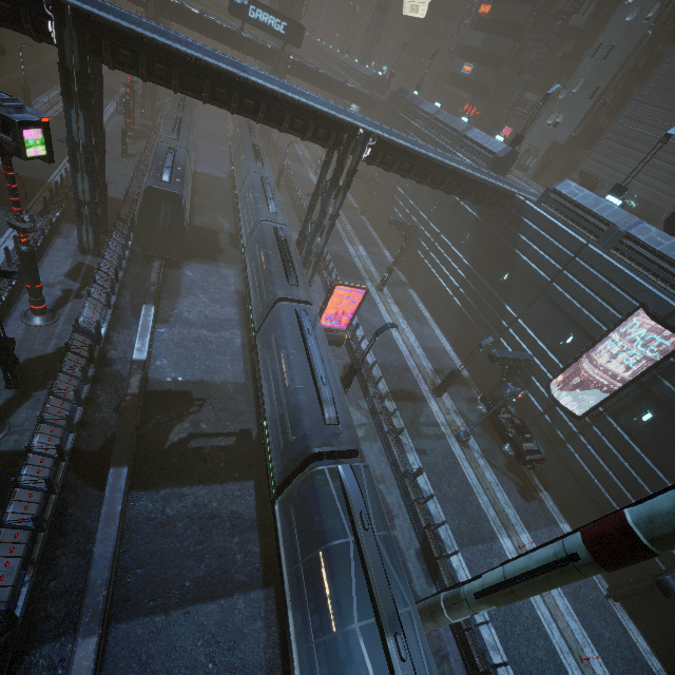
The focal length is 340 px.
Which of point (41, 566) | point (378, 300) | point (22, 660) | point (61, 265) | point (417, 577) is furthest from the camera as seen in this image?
point (378, 300)

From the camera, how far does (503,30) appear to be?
39.8 metres

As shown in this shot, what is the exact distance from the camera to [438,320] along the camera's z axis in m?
31.1

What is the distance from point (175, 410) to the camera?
16.8 metres

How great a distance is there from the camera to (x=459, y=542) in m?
16.2

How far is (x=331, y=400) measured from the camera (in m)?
12.6

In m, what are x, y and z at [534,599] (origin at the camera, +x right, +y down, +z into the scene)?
(9.08, 12.10, 15.59)

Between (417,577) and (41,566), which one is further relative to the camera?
(417,577)

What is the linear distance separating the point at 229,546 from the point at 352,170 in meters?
20.9

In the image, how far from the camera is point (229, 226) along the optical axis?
32.0 metres

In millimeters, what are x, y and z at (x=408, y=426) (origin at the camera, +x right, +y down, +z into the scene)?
(4318, 5405, 20469)

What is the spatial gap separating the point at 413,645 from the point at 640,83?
4706 centimetres

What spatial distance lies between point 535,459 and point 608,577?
6.37 metres

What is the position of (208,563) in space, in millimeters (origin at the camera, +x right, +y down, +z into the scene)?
(-4926, 8625, 12867)

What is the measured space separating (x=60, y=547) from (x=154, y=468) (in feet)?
12.4

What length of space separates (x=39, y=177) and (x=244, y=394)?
2267 cm

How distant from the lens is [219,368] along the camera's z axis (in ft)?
64.4

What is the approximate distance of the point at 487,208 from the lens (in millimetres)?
25953

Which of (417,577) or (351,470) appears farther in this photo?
(417,577)

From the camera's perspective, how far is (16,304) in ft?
53.9

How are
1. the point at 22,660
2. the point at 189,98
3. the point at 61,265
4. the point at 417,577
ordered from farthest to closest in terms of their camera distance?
the point at 189,98
the point at 61,265
the point at 417,577
the point at 22,660

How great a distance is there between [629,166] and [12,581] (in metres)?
43.8
